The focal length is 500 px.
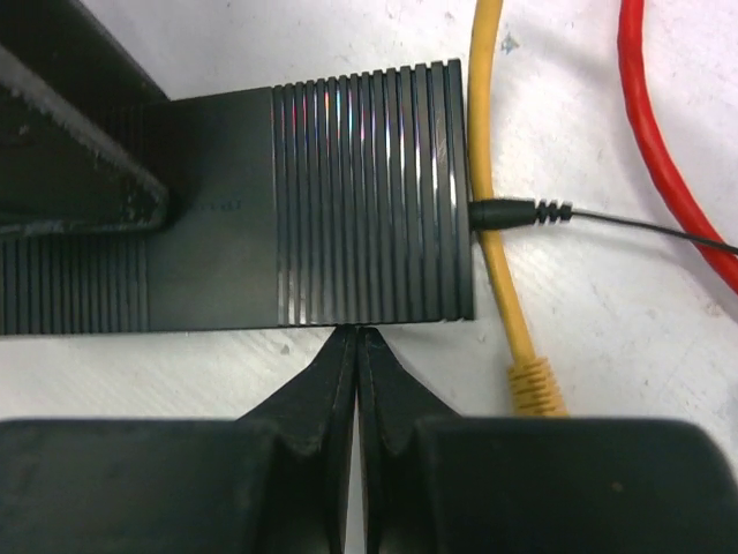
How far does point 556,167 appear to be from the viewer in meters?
0.14

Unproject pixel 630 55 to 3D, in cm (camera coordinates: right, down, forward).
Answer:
(6.6, -5.6, 12.6)

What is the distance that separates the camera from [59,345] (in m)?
0.17

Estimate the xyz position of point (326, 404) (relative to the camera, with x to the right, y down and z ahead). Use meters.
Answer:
(-0.007, 0.022, 0.087)

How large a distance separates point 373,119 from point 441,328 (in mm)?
62

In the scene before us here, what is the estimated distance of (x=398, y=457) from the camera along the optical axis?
41 millimetres

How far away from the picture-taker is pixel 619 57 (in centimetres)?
12.9

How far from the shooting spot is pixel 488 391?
0.14 meters

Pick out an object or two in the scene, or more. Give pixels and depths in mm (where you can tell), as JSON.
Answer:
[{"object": "red cable", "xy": [687, 196]}, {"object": "thin black power plug", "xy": [513, 212], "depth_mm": 130}, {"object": "yellow cable", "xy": [480, 139]}]

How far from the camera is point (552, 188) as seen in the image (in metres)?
0.14

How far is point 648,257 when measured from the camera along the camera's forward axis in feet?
0.45

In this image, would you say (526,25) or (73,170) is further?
(526,25)

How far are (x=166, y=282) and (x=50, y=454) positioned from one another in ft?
0.37

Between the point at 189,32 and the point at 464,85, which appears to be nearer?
the point at 464,85

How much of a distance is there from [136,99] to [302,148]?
6.4 centimetres

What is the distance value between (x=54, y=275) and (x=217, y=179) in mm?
58

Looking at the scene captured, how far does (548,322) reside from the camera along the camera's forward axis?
0.465 feet

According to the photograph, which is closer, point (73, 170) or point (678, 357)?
point (73, 170)
